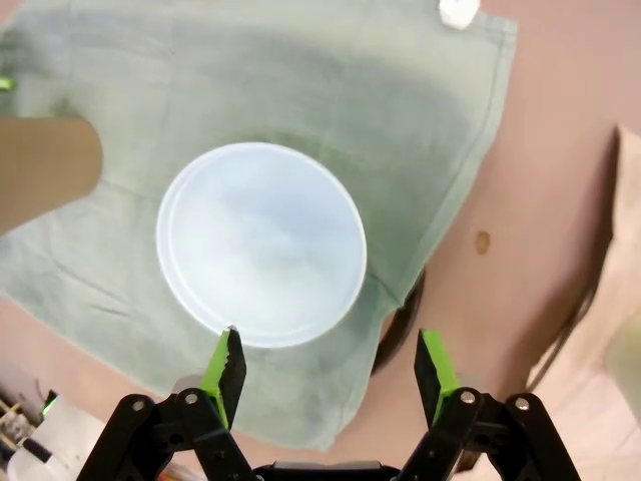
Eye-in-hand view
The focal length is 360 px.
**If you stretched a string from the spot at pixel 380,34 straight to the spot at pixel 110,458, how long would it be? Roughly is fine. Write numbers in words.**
Twenty-three centimetres

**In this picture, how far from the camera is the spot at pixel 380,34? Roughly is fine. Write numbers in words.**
Nineteen centimetres

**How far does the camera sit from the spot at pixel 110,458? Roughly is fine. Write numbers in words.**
Seven centimetres

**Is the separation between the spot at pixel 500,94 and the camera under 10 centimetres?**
No

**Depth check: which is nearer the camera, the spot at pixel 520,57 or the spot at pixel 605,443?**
The spot at pixel 520,57

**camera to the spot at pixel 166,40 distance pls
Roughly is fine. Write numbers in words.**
Twenty centimetres

